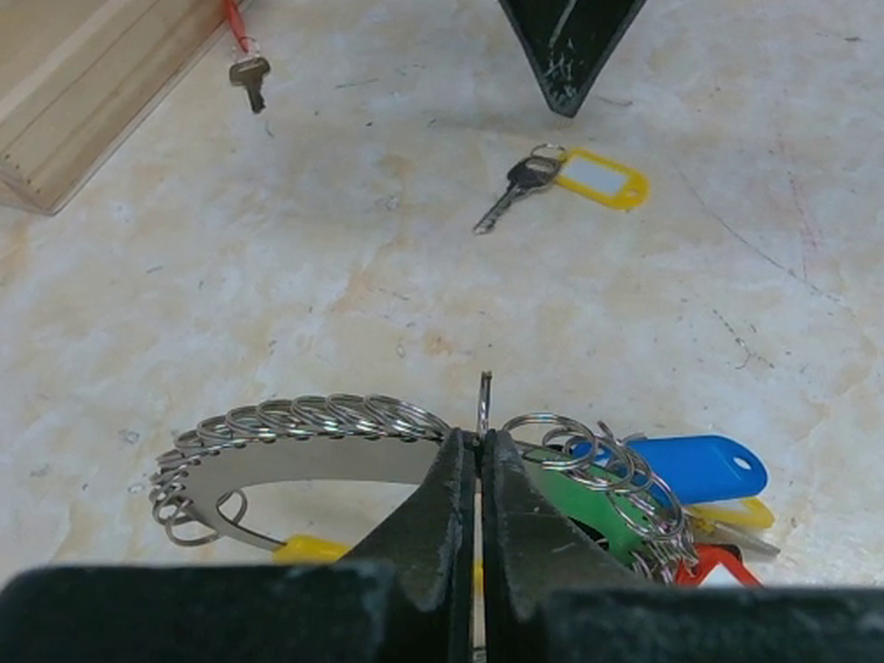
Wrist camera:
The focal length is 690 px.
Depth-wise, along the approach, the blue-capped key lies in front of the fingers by 1.3 cm.
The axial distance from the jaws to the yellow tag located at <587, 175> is 18.9 cm.
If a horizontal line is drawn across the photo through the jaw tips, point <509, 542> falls below it.
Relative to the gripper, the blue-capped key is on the right.
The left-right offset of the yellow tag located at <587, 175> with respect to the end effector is 4.8 cm to the right.
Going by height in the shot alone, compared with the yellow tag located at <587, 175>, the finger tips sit lower.
